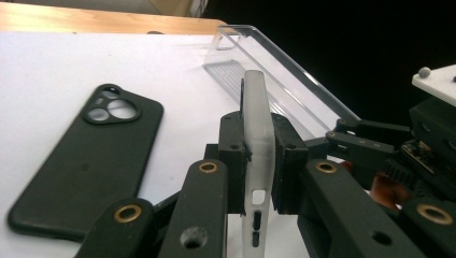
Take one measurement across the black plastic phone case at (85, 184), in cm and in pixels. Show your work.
Real size: about 16.2 cm
Endpoints: (49, 236), (147, 98)
Size in the image = sqrt((147 - 49)^2 + (236 - 98)^2) = 169 px
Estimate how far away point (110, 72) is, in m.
0.295
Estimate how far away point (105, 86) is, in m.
0.260
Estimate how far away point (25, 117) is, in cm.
21.2
